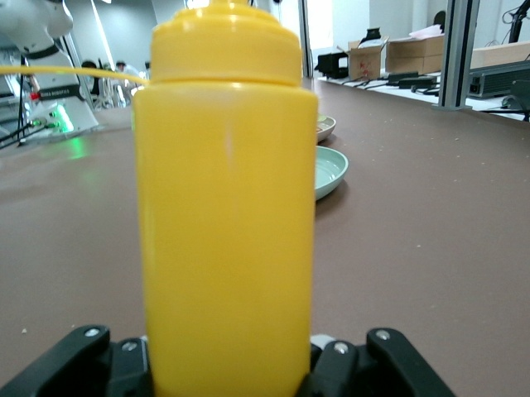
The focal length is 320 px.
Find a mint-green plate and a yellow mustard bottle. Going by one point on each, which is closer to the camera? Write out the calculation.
Mint-green plate: pixel (332, 163), depth ≈ 43.5 cm
Yellow mustard bottle: pixel (225, 115), depth ≈ 6.7 cm
Depths: 6.7 < 43.5
Answer: yellow mustard bottle
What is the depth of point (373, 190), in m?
0.375
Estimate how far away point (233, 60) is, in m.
0.069
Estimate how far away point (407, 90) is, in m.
1.019
